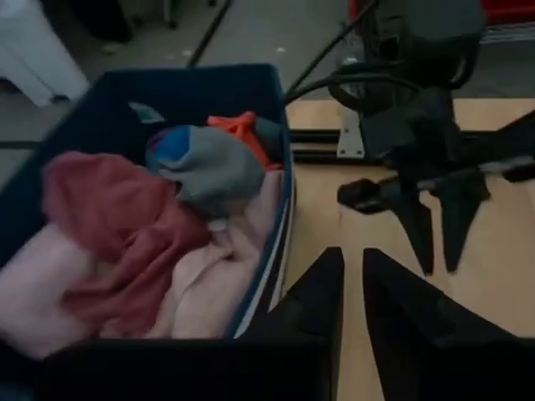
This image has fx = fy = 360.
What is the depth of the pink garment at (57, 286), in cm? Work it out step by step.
True size ≈ 10.2 cm
Edges: (10, 344), (86, 253)
Size in the image = sqrt((86 - 10)^2 + (344 - 253)^2) = 119 px
Distance = focal length * true size / size in the image = 360 * 10.2 / 119 = 30.9 cm
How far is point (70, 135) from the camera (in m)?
0.434
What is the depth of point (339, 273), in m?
0.086
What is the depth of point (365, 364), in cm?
45.9
